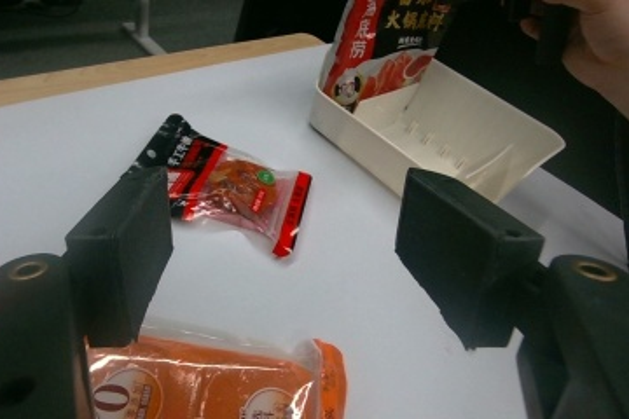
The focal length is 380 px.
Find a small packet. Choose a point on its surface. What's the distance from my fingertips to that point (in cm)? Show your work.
Where the fingertips would meet: at (278, 193), depth ~ 10.8 cm
Small packet: at (224, 187), depth ~ 32.4 cm
Forward = object depth - fingertip depth = 32.4 - 10.8 = 21.6 cm
Right of the fingertips ~ -3.7 cm
Down from the fingertips ~ -1.4 cm
Straight-line distance = sqrt(forward**2 + right**2 + down**2) = sqrt(21.6**2 + (-3.7)**2 + (-1.4)**2) = 22.0 cm
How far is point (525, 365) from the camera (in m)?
0.07
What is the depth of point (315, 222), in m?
0.35
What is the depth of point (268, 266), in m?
0.31
